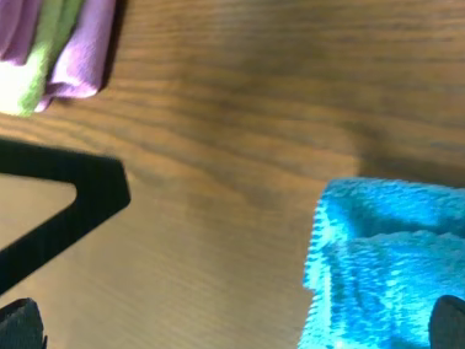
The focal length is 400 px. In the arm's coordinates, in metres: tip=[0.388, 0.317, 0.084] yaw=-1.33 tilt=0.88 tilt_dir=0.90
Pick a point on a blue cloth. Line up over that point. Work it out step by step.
Blue cloth: pixel (415, 243)
Spot straight below the gripper: (315, 313)
Error right in the image ≈ 0.032 m
Error up in the image ≈ 0.022 m
Image right, in the arm's axes = (cos(yaw), sin(yaw)) = (cos(-1.33), sin(-1.33)) = (0.238, -0.971)
Image up, in the arm's axes = (-sin(yaw), cos(yaw)) = (0.971, 0.238)
Move = error right × image right + error up × image up = 0.032 × (0.238, -0.971) + 0.022 × (0.971, 0.238) = (0.029, -0.026) m
New position = tip + move = (0.388, 0.317) + (0.029, -0.026) = (0.417, 0.291) m
Length of the move = √(0.029² + (-0.026)²) = 0.039 m
Already lined up (within 0.02 m)? 0.039 ≥ 0.02, so no
